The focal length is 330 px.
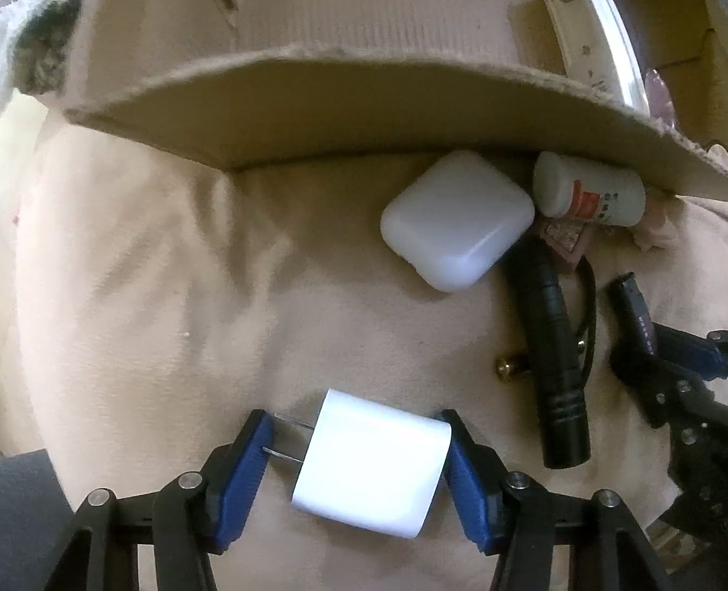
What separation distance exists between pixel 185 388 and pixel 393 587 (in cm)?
12.4

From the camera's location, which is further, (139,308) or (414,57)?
(139,308)

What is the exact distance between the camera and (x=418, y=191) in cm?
10.8

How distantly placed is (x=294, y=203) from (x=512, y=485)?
0.382 ft

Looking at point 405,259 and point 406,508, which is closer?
point 406,508

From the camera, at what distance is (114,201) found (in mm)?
119

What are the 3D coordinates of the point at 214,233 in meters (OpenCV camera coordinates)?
(-0.057, -0.025, 0.118)

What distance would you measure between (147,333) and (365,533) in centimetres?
11.9

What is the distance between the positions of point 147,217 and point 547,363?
168mm

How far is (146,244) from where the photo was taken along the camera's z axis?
0.12 metres

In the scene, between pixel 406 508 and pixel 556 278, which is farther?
pixel 556 278

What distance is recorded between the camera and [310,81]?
0.159 ft

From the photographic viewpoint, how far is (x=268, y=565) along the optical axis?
102mm

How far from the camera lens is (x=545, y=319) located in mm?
105

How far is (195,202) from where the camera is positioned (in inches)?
4.69

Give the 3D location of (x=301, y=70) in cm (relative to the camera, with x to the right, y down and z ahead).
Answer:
(-0.9, -3.6, 4.4)

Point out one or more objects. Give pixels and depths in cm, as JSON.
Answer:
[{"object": "white earbud case", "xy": [457, 220], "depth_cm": 10.5}, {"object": "white plug charger", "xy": [370, 475], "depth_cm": 7.9}]

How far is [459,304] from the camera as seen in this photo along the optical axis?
0.390 ft
